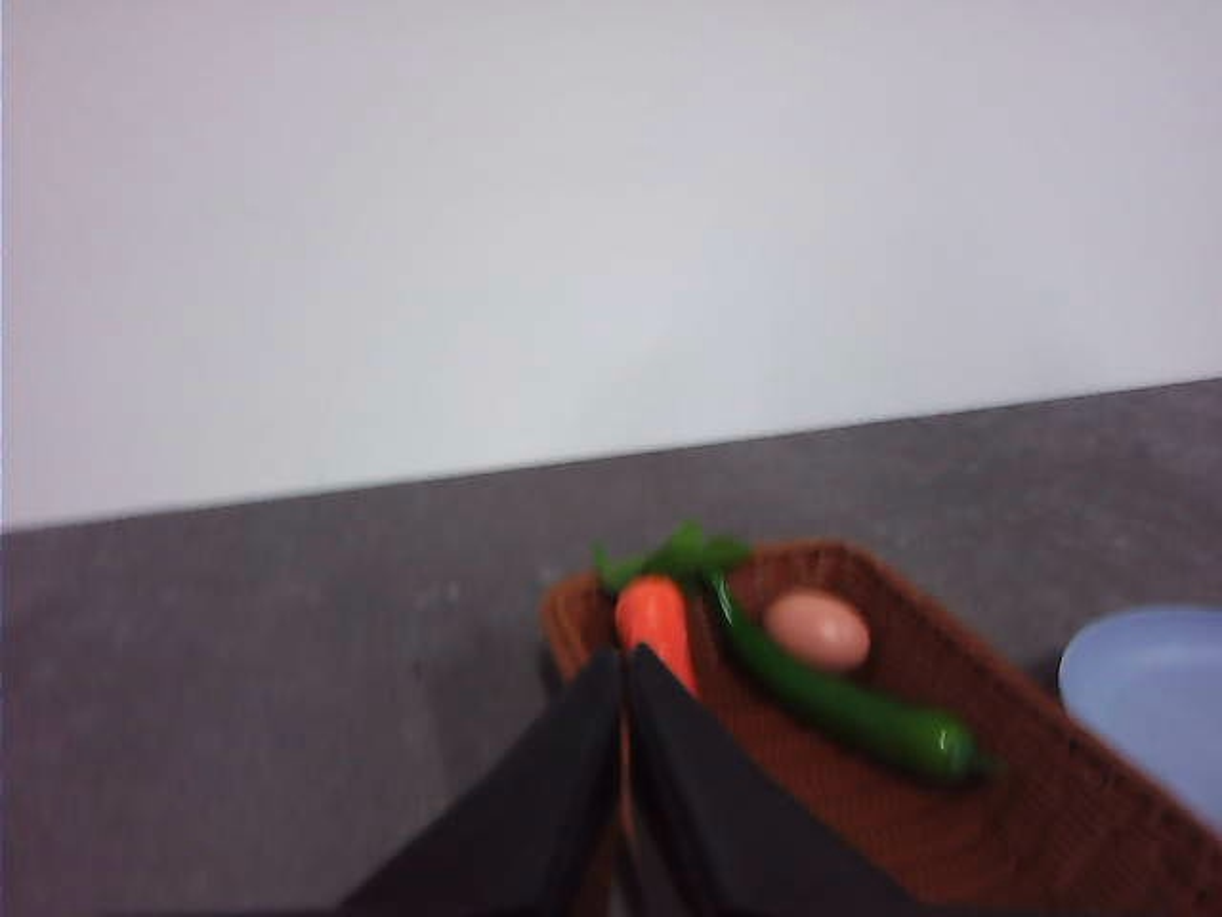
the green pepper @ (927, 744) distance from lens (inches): 15.2
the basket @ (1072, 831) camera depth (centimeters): 34.6
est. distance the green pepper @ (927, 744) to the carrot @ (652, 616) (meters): 0.140
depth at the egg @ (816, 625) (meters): 0.462
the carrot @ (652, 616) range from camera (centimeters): 44.0
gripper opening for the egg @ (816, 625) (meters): 0.055
